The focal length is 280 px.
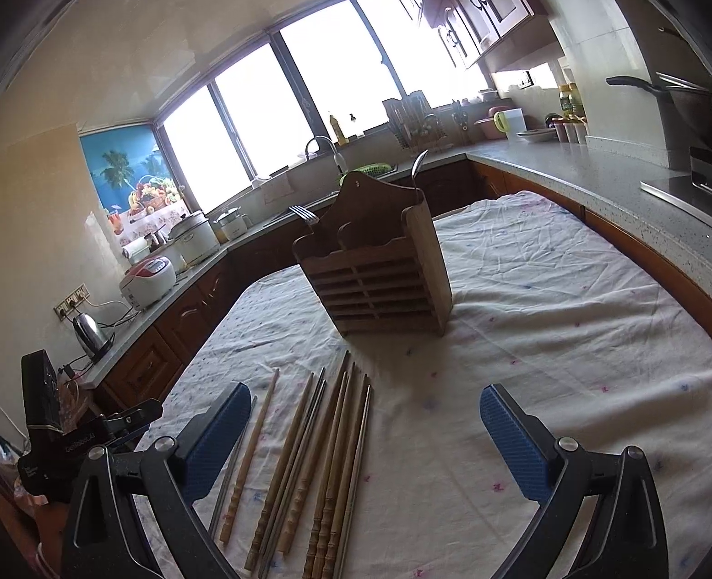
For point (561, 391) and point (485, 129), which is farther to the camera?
point (485, 129)

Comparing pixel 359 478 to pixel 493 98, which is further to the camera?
pixel 493 98

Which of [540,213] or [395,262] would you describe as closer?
[395,262]

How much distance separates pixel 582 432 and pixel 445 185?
54.94 inches

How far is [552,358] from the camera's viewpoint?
18.2 centimetres

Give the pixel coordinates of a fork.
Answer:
(303, 214)

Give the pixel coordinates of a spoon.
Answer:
(418, 165)

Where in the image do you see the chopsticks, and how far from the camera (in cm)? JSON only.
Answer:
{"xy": [312, 456], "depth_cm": 19.8}

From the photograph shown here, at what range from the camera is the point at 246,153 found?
7.083 ft

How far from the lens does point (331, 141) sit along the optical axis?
184.1 cm

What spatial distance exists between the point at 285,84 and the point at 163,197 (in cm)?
136.1

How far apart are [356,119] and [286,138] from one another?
1.983 ft

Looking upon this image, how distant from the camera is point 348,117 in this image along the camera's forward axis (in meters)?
1.932

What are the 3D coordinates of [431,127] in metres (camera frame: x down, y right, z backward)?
(-1.088, 0.491, -1.615)

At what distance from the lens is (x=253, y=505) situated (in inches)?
6.83

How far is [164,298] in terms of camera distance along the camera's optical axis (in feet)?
3.519

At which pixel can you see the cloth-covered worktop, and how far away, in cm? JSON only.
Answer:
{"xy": [564, 310], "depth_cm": 20.9}

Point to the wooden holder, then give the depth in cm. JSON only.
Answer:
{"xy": [381, 273], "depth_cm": 25.9}

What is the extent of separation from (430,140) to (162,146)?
7.667 feet

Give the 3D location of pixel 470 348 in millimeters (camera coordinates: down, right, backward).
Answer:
(53, 103, -236)

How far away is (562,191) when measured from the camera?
14.83 inches

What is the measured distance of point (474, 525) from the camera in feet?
0.356
